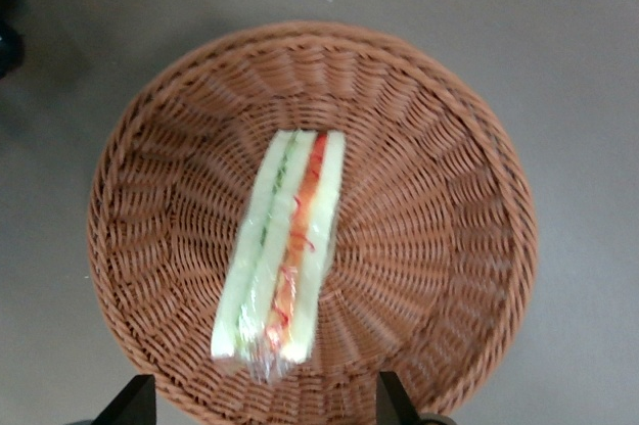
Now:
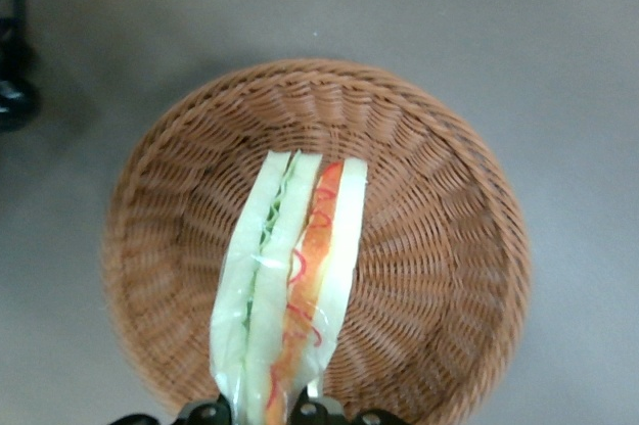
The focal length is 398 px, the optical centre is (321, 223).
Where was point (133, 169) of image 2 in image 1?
[125, 128]
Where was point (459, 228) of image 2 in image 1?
[465, 213]
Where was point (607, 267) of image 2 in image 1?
[606, 261]
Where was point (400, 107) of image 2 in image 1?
[417, 82]
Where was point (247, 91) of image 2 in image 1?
[256, 53]
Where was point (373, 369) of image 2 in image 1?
[366, 352]
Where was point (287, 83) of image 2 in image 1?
[300, 47]
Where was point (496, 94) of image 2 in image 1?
[512, 77]
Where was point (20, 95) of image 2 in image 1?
[1, 40]
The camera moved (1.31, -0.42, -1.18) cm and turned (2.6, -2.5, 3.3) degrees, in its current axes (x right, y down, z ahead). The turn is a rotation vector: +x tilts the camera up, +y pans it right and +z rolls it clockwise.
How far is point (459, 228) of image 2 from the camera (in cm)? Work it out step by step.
Same point in image 1: (465, 213)
Lens distortion: small
With the camera's turn undone = (465, 213) rotated by (-2.6, 2.5, -3.3) degrees = (485, 222)
Shift in x = 485 − 459 = 26 px
Pixels from centre = 485 − 321 = 164 px
Depth = (focal length × move right − pixels from centre × move ahead) ÷ shift = (398 × 1.31 − 164 × (-1.18)) ÷ 26 = (521.38 − (-193.52)) ÷ 26 = 714.9 ÷ 26 = 27.5 cm
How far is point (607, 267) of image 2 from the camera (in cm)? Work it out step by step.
Same point in image 1: (606, 261)
Lens distortion: small
With the camera's turn undone = (606, 261) rotated by (-2.6, 2.5, -3.3) degrees = (637, 263)
Shift in x = 637 − 607 = 30 px
Pixels from centre = 637 − 321 = 316 px
Depth = (focal length × move right − pixels from centre × move ahead) ÷ shift = (398 × 1.31 − 316 × (-1.18)) ÷ 30 = (521.38 − (-372.88)) ÷ 30 = 894.26 ÷ 30 = 29.8 cm
